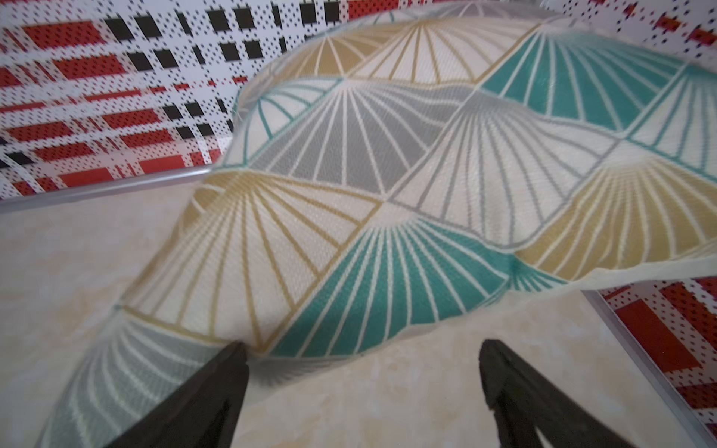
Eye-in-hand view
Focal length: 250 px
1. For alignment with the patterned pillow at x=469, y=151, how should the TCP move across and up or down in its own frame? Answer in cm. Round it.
right 4 centimeters / up 7 centimeters
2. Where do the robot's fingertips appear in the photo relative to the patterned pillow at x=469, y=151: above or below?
below
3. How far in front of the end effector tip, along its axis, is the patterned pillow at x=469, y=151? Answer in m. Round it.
0.03 meters
